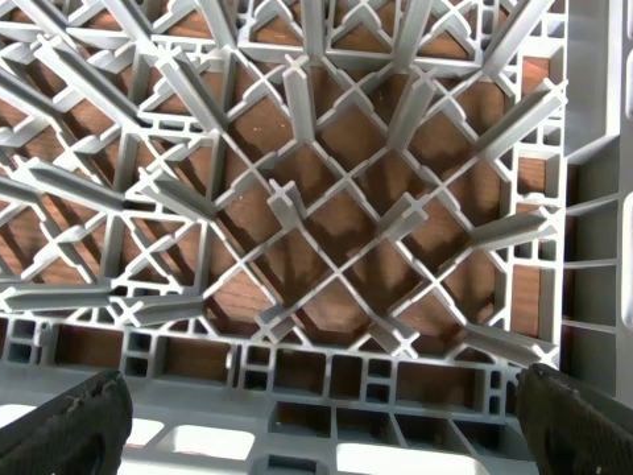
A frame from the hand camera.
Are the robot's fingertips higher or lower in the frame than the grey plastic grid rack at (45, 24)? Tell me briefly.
In the frame, the robot's fingertips appear lower than the grey plastic grid rack at (45, 24).
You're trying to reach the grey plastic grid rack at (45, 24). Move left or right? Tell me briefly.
Left.
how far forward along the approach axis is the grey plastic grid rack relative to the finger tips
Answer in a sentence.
It's 21.2 centimetres.
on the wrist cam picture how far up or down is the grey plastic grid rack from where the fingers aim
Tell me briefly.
Roughly 7.5 centimetres up.
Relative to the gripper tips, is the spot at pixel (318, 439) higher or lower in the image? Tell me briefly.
In the image, the spot at pixel (318, 439) appears lower than the gripper tips.
